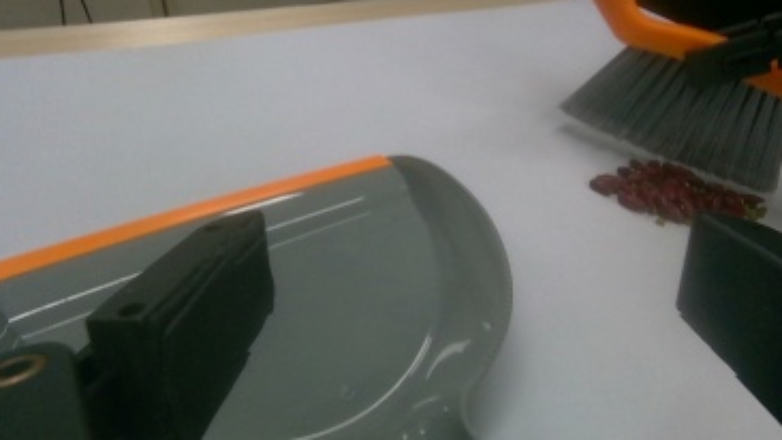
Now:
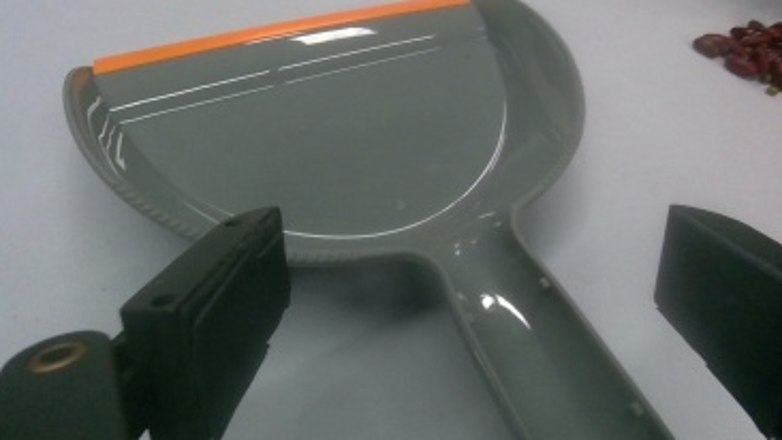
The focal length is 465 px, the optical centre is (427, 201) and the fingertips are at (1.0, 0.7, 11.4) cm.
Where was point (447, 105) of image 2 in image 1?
[383, 271]
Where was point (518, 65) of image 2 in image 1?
[442, 223]
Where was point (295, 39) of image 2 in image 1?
[229, 214]
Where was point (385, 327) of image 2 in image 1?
out of view
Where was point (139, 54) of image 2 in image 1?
[49, 250]
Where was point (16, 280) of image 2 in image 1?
out of view
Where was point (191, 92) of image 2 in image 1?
[106, 289]
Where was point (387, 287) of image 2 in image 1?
out of view
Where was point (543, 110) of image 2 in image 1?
[472, 268]
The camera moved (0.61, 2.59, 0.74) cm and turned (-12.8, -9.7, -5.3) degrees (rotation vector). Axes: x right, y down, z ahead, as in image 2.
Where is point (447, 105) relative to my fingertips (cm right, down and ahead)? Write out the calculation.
Match in image 1: (383, 271)
Lens distortion: small
With the camera's turn undone = (383, 271) rotated by (12.8, 9.7, 5.3) degrees = (461, 166)
Parallax in y = 166 - 105 = 61 px
Pixels from centre = 166 - 201 = -35 px
Depth = (focal length * move down - pixels from centre * move ahead) / parallax = (465 * 2.59 - (-35) * 0.74) / 61 = (1204.35 - (-25.9)) / 61 = 1230.25 / 61 = 20.2 cm
Right of the camera = (x - centre x) * depth / focal length = (447 - 427) * 20.2 / 465 = 0.9 cm
Down from the camera = (y - centre y) * depth / focal length = (105 - 201) * 20.2 / 465 = -4.2 cm
Offset = (right, down, depth) - fingertips = (0.9, -4.2, 20.2) - (1.0, 0.7, 11.4) = (-0.1, -4.9, 8.8) cm
Between the fingers? no
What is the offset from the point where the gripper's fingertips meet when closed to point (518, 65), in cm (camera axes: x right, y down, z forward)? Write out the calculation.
Match in image 1: (442, 223)
Lens distortion: small
With the camera's turn undone = (442, 223) rotated by (12.8, 9.7, 5.3) degrees = (526, 123)
Parallax in y = 123 - 65 = 58 px
Pixels from centre = 123 - 201 = -78 px
Depth = (focal length * move down - pixels from centre * move ahead) / parallax = (465 * 2.59 - (-78) * 0.74) / 58 = (1204.35 - (-57.72)) / 58 = 1262.07 / 58 = 21.8 cm
Right of the camera = (x - centre x) * depth / focal length = (518 - 427) * 21.8 / 465 = 4.3 cm
Down from the camera = (y - centre y) * depth / focal length = (65 - 201) * 21.8 / 465 = -6.4 cm
Offset = (right, down, depth) - fingertips = (4.3, -6.4, 21.8) - (1.0, 0.7, 11.4) = (3.3, -7.1, 10.4) cm
Between the fingers? no
